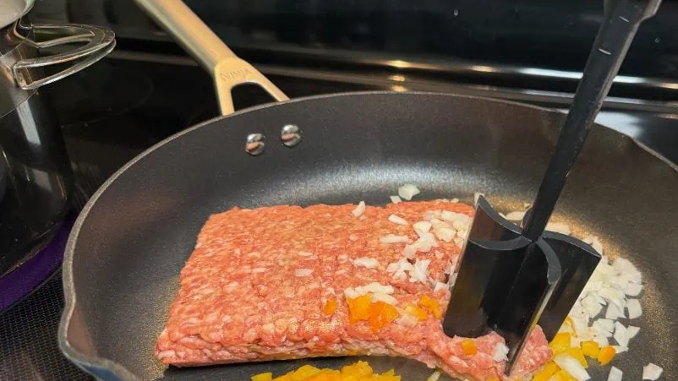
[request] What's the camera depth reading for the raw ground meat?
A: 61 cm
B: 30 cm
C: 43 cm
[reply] C
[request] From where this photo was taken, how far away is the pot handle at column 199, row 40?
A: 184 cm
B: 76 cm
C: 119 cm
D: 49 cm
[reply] D
